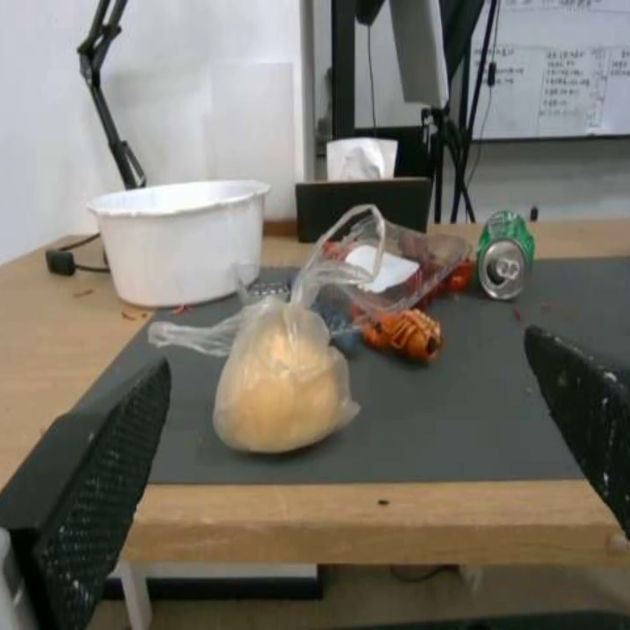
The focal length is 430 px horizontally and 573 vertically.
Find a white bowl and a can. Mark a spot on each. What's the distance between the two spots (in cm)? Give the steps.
White bowl: pixel (177, 239), depth ~ 47.2 cm
Can: pixel (507, 241), depth ~ 47.5 cm
Gap in the image plane ~ 36.7 cm
Depth gap = 47.5 - 47.2 = 0.3 cm
Total distance = sqrt(gap in the image plane**2 + depth gap**2) = sqrt(36.7**2 + 0.3**2) = 36.7 cm
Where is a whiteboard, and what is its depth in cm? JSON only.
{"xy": [585, 66], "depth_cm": 230.0}
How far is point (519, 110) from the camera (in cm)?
237.2
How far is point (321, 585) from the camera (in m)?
1.197
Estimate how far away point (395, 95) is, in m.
2.499
